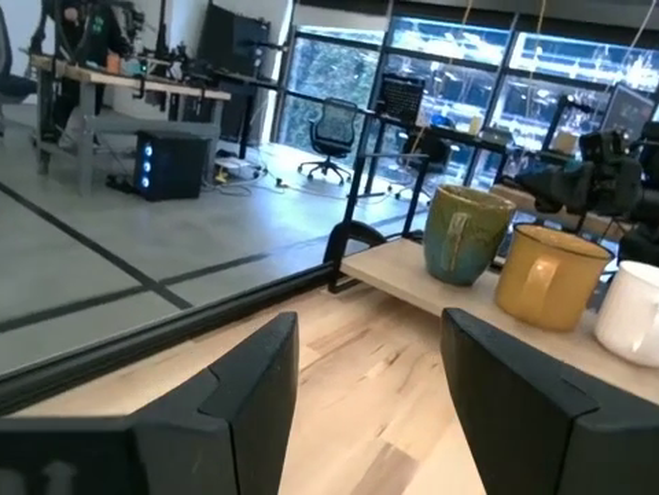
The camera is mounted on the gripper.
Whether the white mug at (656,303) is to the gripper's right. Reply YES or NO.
YES.
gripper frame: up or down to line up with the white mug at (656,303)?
Down.
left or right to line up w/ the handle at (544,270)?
Right.
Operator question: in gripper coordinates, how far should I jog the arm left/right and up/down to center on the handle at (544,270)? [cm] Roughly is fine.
22 centimeters to the right; 12 centimeters down.
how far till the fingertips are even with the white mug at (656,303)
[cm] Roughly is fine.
Around 29 centimeters.
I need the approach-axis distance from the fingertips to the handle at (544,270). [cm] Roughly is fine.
Around 33 centimeters.
